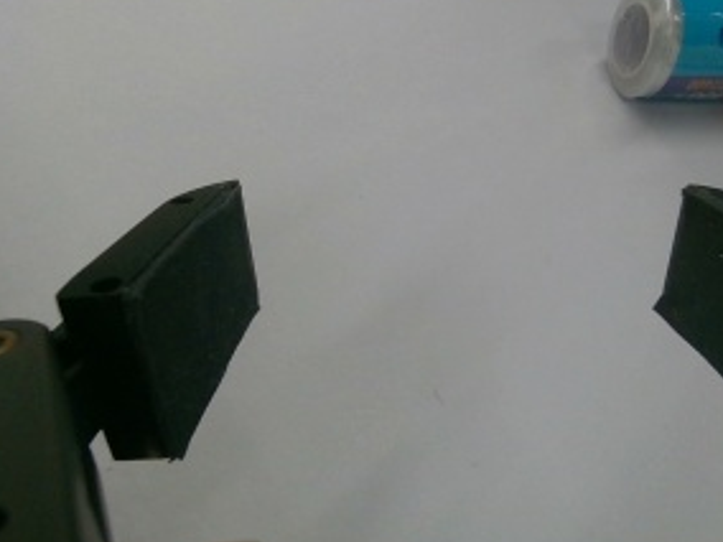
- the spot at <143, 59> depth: 0.287 m
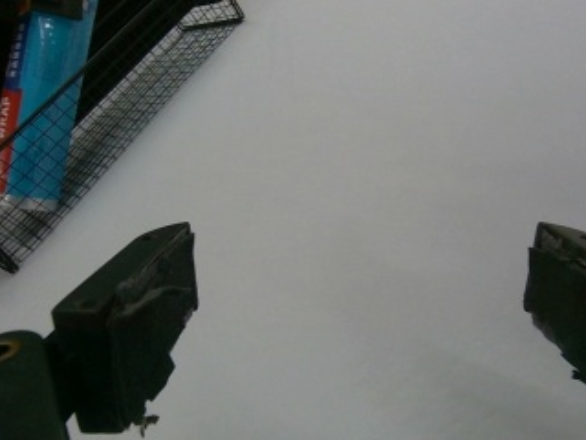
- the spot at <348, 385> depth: 0.168 m
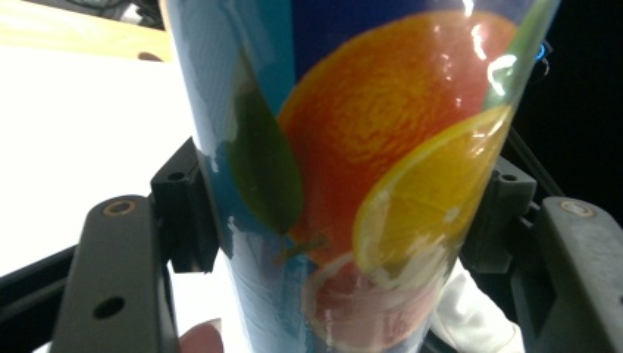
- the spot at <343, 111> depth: 0.052 m
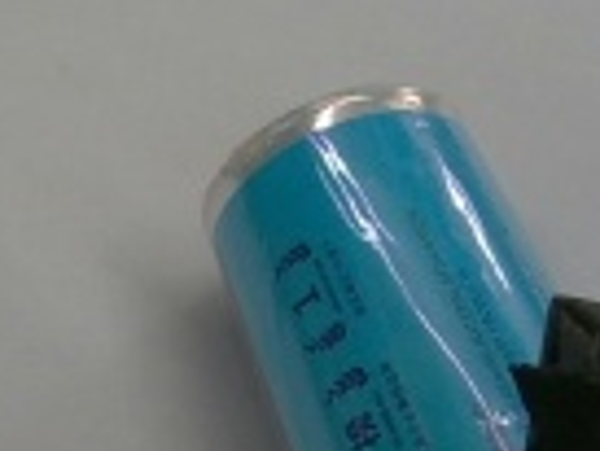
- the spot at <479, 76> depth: 0.290 m
